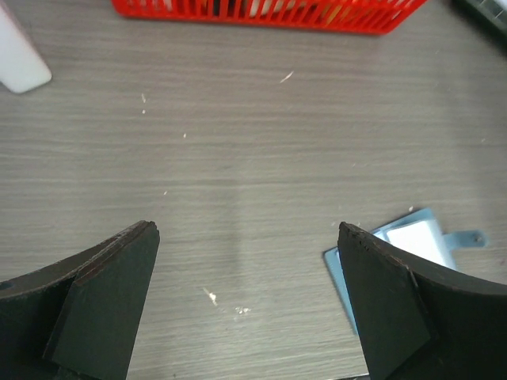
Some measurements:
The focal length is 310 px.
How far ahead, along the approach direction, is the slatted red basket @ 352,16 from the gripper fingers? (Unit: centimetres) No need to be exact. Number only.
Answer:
35
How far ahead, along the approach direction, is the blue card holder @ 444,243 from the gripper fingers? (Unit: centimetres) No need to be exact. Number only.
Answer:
11
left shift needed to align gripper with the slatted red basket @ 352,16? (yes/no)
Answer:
no
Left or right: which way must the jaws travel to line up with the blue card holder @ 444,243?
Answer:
right
